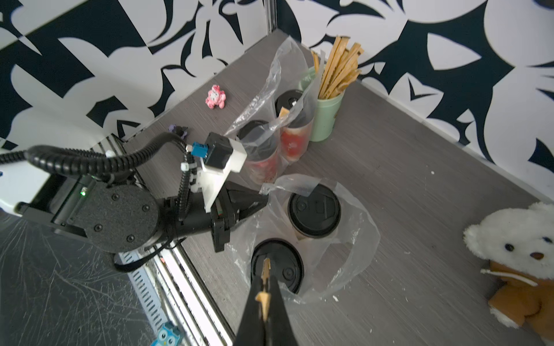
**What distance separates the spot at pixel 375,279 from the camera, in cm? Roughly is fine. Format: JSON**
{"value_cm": 43}

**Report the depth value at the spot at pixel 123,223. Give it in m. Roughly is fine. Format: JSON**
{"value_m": 0.18}

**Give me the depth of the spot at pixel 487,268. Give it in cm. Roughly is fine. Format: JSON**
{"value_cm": 41}

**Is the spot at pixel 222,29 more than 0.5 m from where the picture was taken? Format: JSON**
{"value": true}

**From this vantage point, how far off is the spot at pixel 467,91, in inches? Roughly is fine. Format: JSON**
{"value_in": 18}

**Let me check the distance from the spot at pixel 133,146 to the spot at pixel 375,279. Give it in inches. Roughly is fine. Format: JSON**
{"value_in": 30}

